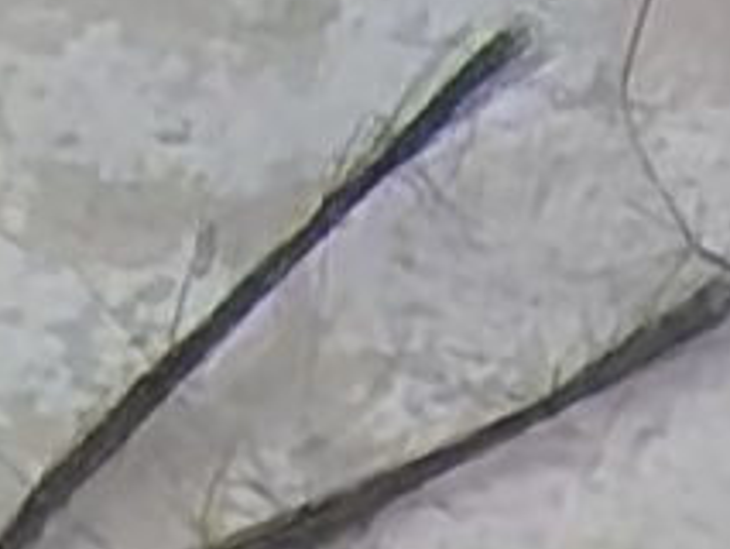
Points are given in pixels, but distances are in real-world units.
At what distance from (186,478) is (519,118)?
31.4cm

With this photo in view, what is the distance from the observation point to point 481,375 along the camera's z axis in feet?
3.812

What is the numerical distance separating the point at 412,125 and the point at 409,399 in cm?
17.0

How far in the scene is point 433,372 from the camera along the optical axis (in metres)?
1.162

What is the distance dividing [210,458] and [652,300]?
264 mm

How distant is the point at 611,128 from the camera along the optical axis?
1.298m

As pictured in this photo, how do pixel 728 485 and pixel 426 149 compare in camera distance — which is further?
pixel 426 149

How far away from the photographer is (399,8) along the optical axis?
1.416m

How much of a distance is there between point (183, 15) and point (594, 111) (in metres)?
0.279

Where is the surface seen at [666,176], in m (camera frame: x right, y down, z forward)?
(0.171, -0.056, 1.276)

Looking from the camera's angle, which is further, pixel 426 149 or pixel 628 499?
pixel 426 149

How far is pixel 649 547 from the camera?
1058 mm

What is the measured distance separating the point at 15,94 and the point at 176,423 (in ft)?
1.101

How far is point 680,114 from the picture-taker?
52.36 inches

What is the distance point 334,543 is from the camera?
1.061m

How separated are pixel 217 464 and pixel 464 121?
26.2 centimetres

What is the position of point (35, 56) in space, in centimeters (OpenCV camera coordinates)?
(-19.9, -13.2, 138.4)

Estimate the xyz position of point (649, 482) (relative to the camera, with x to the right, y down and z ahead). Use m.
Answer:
(0.138, 0.101, 1.089)

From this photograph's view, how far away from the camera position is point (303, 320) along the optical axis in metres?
1.183

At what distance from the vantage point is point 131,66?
1382mm
